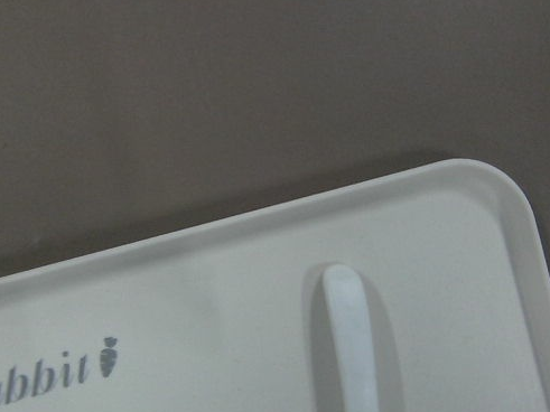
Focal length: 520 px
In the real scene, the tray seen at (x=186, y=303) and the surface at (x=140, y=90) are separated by 9.7cm, point to point.
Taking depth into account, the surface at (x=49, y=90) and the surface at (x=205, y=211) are 8.7cm apart.
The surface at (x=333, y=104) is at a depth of 24.1cm.
